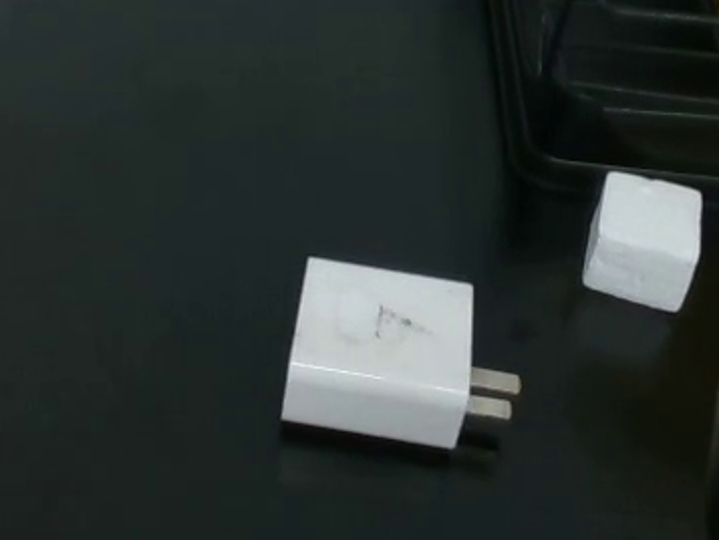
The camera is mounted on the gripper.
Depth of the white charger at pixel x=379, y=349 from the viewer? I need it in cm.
The camera is 35.9 centimetres from the white charger at pixel x=379, y=349.
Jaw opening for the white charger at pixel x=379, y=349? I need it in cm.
About 4.9 centimetres.
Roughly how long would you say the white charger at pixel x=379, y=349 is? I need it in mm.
Estimated 70 millimetres.
